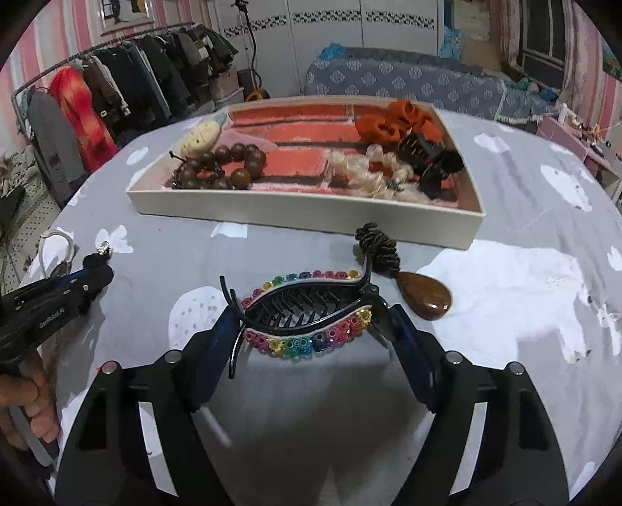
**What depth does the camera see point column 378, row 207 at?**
About 14.2 centimeters.

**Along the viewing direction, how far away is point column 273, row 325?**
About 10.3 centimeters.

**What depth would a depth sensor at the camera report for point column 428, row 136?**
About 19.9 centimeters.

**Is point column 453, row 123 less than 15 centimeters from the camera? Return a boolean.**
False

